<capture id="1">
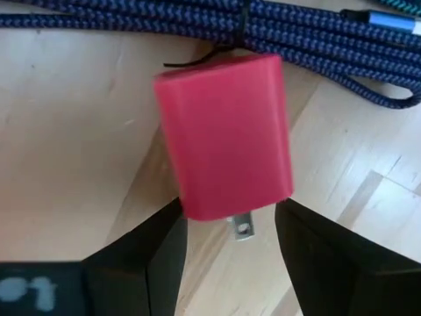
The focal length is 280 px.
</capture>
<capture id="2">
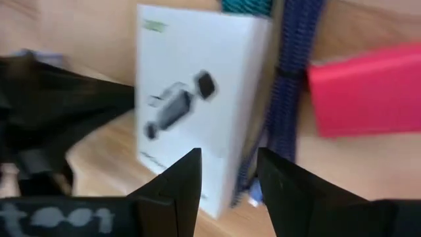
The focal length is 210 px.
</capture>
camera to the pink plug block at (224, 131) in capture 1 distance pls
About 7.1 cm

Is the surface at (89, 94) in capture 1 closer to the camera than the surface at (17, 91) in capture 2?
Yes

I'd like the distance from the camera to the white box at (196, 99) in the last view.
About 11.7 cm

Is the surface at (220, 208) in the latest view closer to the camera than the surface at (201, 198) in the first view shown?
No

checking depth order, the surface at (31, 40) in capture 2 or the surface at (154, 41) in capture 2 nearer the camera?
The surface at (154, 41) in capture 2

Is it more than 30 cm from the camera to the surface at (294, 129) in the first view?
No

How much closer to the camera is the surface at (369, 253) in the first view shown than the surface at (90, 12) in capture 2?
10.3 cm

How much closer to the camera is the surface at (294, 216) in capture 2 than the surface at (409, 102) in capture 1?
4.0 cm

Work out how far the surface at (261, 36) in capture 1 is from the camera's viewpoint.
About 8.5 cm

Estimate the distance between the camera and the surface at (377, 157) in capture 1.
About 12.5 cm

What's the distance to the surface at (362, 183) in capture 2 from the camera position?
About 12.1 cm

